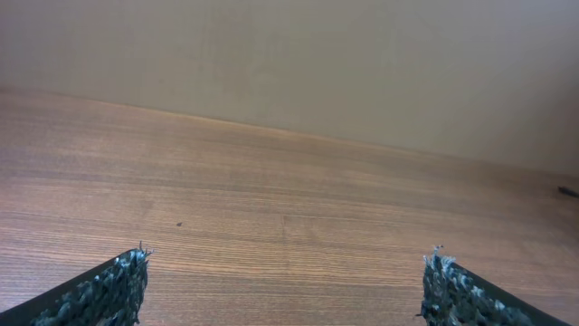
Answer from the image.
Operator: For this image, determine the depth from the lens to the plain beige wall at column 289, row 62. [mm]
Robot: 571 millimetres.
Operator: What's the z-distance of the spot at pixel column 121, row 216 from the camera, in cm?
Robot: 32.7 centimetres.
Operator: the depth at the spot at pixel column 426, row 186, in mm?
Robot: 557 millimetres.
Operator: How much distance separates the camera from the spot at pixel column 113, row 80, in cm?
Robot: 55.1 centimetres.
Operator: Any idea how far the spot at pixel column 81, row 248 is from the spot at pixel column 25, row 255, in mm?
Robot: 42 millimetres.
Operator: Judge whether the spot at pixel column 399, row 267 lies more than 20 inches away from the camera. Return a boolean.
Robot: False
